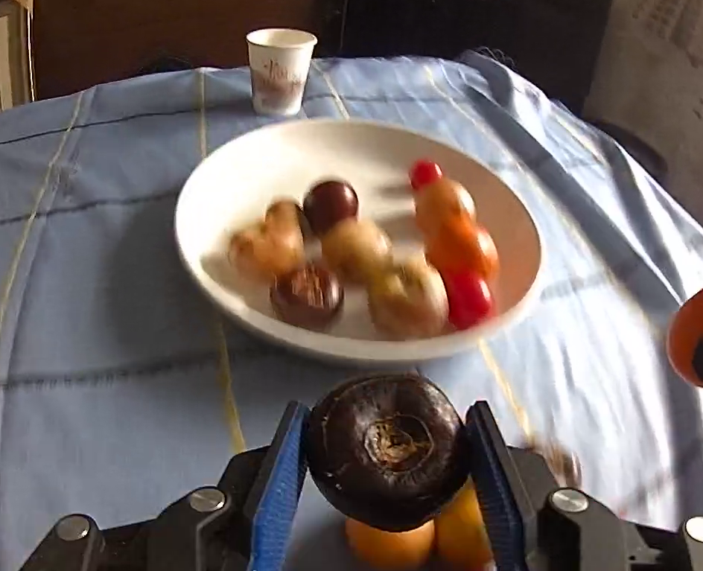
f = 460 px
- the point at [295, 66] camera depth: 43.1 cm
- distance from the point at [492, 211] to the point at [95, 431]: 32.2 cm
- farther from viewpoint the point at [128, 170] vs the point at [608, 15]: the point at [608, 15]
